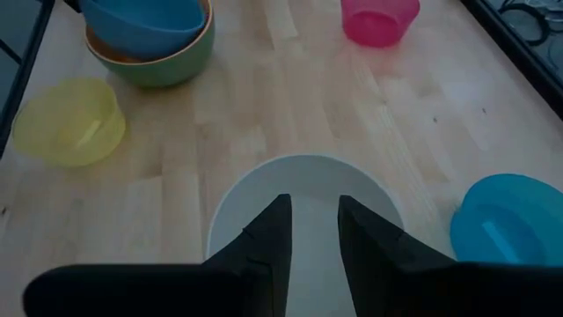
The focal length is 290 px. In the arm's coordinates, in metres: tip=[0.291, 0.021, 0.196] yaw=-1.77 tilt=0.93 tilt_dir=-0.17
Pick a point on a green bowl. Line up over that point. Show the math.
Green bowl: at (163, 71)
Where the gripper would land: (301, 291)
Offset right in the picture ≈ -0.172 m
Offset up in the picture ≈ 0.249 m
Picture right, in the arm's axes = (cos(yaw), sin(yaw)) = (cos(-1.77), sin(-1.77)) = (-0.198, -0.980)
Picture up, in the arm's axes = (-sin(yaw), cos(yaw)) = (0.980, -0.198)
Move = offset right * picture right + offset up * picture up = -0.172 * (-0.198, -0.980) + 0.249 * (0.980, -0.198) = (0.278, 0.119) m
Target = tip + move = (0.291, 0.021) + (0.278, 0.119) = (0.569, 0.140) m
Distance to move = sqrt(0.278^2 + 0.119^2) = 0.302 m
Lined up to begin with (within 0.02 m)? 0.302 >= 0.02, so no
